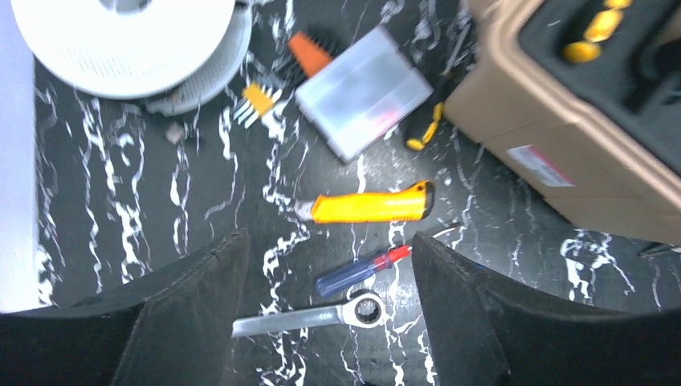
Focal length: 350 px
further back: pixel (634, 137) or pixel (679, 125) ... Pixel (679, 125)
distance between pixel (555, 204) and pixel (442, 39) ... 210 mm
pixel (90, 74) camera range ... 304 mm
pixel (555, 204) camera range ... 355 mm
pixel (282, 21) distance from lens ... 373 mm
